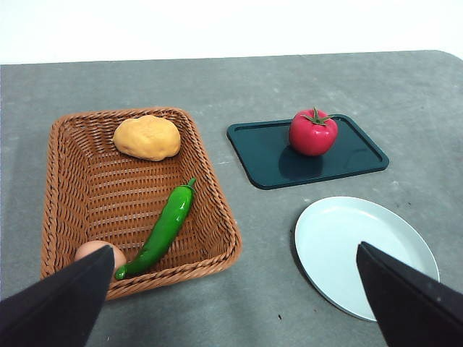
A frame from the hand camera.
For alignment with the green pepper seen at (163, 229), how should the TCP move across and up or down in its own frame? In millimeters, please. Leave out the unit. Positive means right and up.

[-87, -125]

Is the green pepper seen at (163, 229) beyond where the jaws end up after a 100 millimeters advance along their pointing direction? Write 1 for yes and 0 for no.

1

